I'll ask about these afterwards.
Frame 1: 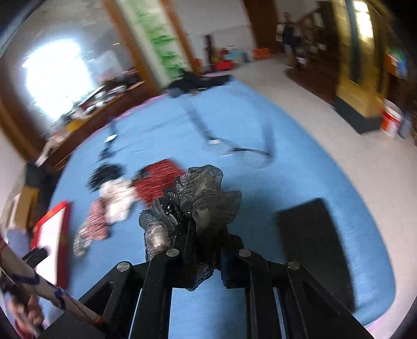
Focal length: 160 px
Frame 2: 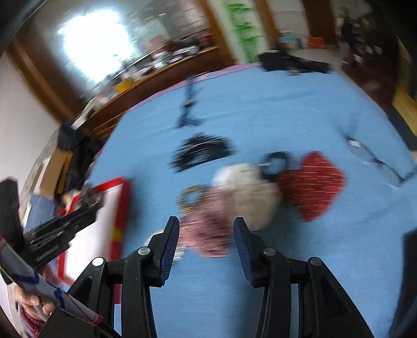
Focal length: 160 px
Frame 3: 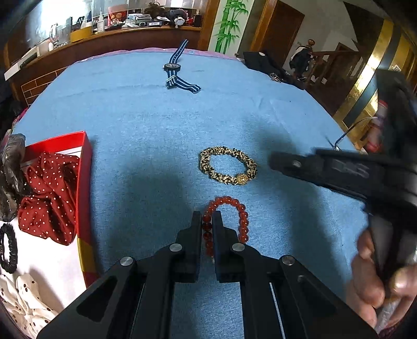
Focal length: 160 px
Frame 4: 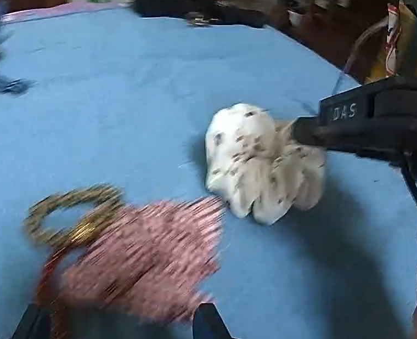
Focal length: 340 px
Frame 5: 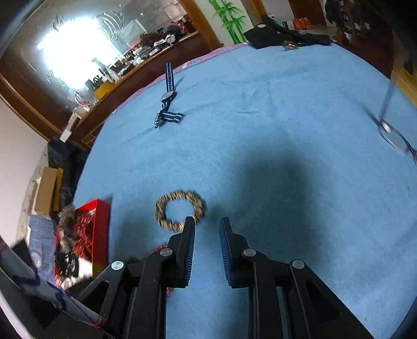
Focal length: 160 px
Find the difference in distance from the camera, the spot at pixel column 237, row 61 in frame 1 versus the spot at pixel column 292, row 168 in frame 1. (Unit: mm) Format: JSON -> {"value_mm": 2800}
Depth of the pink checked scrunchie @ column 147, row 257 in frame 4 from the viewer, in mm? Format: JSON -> {"value_mm": 162}
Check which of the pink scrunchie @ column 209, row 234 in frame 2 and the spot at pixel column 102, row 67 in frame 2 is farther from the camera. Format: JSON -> {"value": "spot at pixel column 102, row 67 in frame 2"}
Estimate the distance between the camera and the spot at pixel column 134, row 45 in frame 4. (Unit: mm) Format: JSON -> {"value_mm": 432}
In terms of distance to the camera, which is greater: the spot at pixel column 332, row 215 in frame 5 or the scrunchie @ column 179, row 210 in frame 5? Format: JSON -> {"value": "scrunchie @ column 179, row 210 in frame 5"}
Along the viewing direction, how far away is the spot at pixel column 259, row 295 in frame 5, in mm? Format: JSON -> {"value_mm": 49}
